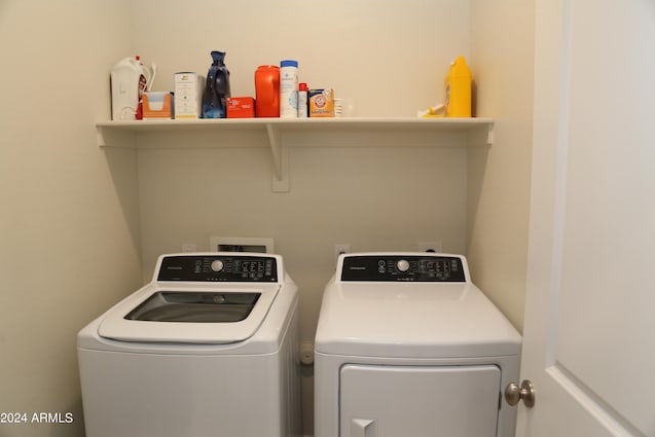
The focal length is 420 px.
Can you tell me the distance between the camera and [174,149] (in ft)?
6.96

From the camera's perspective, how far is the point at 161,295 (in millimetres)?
1726

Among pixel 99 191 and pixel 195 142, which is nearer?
pixel 99 191

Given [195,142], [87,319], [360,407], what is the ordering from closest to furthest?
[360,407] < [87,319] < [195,142]

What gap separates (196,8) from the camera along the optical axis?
2.05 m

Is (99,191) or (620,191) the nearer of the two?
(620,191)

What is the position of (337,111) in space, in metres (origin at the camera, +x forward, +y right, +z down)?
(1.85, 0.05, -0.48)

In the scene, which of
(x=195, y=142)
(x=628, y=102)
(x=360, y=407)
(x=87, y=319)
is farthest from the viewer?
(x=195, y=142)

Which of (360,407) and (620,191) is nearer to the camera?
(620,191)

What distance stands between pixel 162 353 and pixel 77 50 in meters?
1.23

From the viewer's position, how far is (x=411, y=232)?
83.3 inches

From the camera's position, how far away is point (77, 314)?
5.35 feet

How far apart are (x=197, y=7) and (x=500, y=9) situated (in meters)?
1.40

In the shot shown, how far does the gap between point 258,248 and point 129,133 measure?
85 cm

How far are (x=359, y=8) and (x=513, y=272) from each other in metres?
1.42

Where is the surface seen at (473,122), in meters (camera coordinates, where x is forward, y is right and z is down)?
(1.72, 0.61, -0.40)

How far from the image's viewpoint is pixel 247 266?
1.83m

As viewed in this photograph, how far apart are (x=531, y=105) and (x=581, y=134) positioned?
0.57 meters

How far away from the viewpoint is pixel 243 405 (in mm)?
1305

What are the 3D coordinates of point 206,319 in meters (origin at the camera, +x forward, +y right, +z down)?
(1.53, -0.45, 0.37)

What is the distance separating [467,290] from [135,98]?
166 centimetres

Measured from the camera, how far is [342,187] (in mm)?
2109

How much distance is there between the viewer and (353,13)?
2.02 meters
